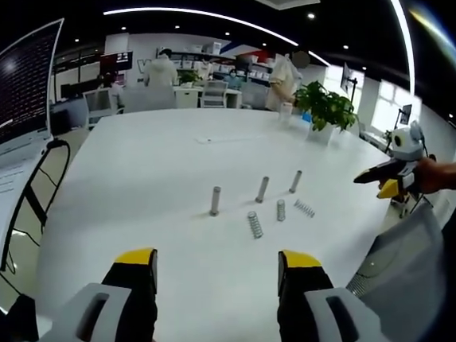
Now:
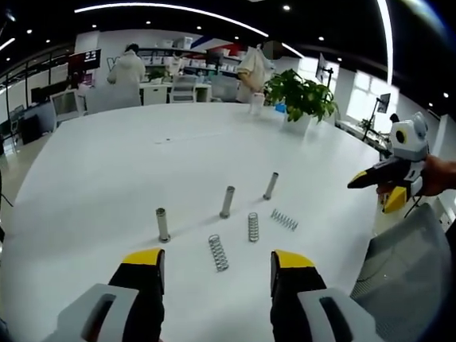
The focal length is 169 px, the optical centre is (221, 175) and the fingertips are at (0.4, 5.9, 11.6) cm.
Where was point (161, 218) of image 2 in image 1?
[214, 196]
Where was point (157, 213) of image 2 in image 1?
[211, 192]
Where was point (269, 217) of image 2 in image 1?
[293, 205]
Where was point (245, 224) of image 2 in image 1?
[275, 208]
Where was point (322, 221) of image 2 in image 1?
[336, 212]
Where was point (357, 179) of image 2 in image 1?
[362, 175]
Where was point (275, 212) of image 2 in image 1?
[298, 202]
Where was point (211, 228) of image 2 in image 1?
[248, 209]
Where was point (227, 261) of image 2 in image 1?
[261, 232]
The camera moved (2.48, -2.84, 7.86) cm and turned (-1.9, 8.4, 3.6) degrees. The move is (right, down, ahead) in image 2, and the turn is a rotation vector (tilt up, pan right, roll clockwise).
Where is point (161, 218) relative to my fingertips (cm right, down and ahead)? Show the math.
In image 1: (214, 196)
Lens distortion: too large to triangulate
Depth by eye ≈ 18.5 cm
Right of the camera ≈ -7.1 cm
Down from the camera ≈ 5.1 cm
From the fingertips = (right, down, depth) - fingertips = (-7.1, 5.1, 18.5) - (0.4, 5.9, 11.6) = (-7.5, -0.8, 6.9) cm
Is that point where the fingertips would close? no
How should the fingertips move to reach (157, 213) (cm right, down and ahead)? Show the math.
In image 1: (211, 192)
Lens distortion: too large to triangulate
Depth by eye ≈ 18.4 cm
Right of the camera ≈ -7.5 cm
Down from the camera ≈ 4.5 cm
From the fingertips = (right, down, depth) - fingertips = (-7.5, 4.5, 18.4) - (0.4, 5.9, 11.6) = (-7.9, -1.4, 6.8) cm
Is that point where the fingertips would close? no
